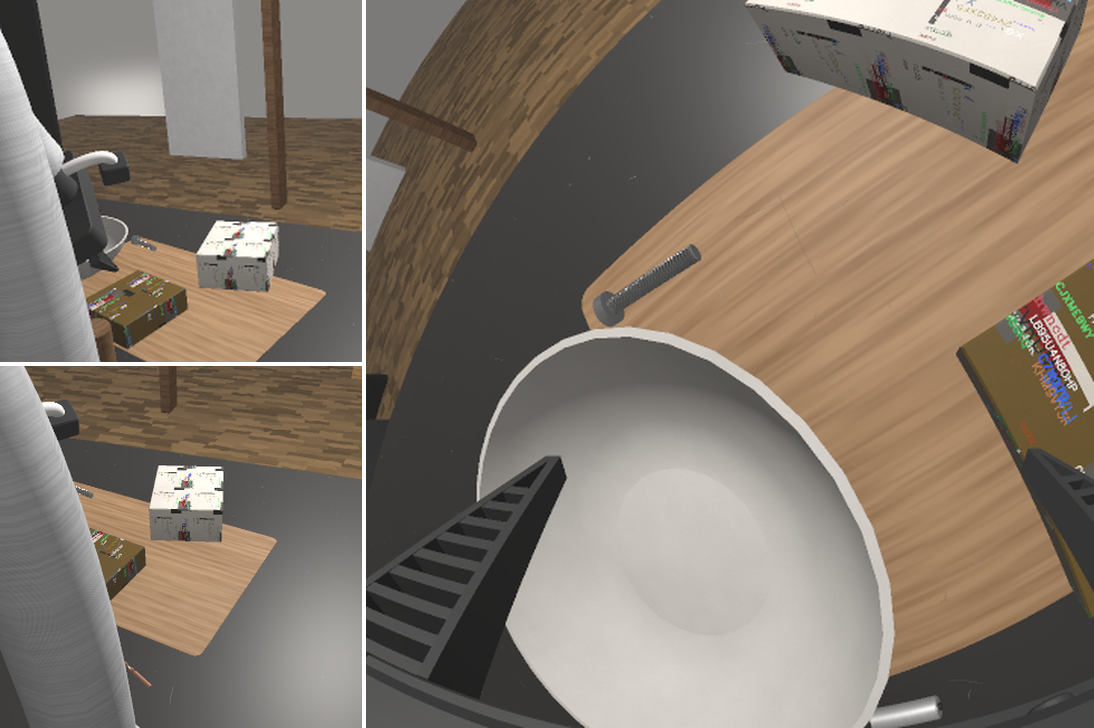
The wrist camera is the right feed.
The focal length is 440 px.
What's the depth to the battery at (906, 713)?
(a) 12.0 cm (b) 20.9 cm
(a)
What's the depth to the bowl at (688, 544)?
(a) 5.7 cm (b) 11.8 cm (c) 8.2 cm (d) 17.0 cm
(d)
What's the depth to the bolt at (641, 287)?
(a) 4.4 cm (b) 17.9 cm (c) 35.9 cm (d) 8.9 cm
(b)
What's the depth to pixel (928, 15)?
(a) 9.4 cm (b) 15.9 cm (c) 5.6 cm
(a)
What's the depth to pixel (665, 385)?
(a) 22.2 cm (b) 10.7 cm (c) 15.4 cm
(c)
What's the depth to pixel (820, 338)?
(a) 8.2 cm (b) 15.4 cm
(b)
